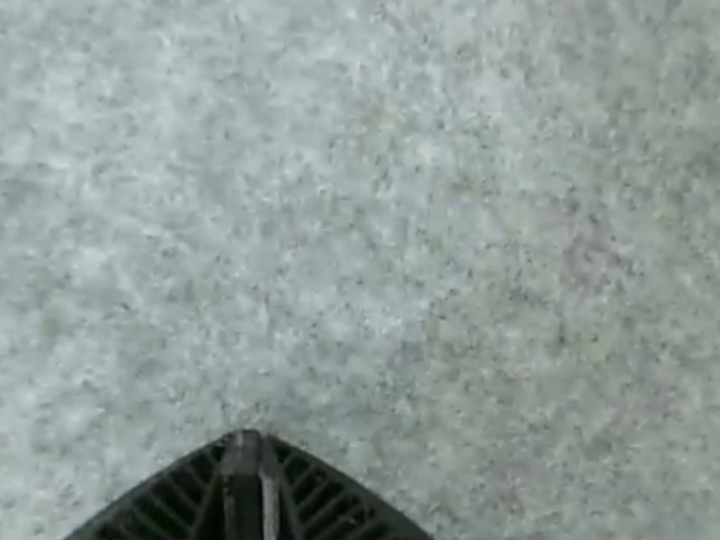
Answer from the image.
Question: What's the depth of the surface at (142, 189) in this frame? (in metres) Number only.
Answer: 0.119

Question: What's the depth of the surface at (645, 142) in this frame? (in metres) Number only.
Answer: 0.135

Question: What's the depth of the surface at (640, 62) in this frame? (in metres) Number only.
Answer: 0.136

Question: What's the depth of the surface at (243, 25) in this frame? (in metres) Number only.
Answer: 0.123

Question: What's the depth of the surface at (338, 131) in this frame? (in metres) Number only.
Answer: 0.125

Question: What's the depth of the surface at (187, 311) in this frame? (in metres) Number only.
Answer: 0.120

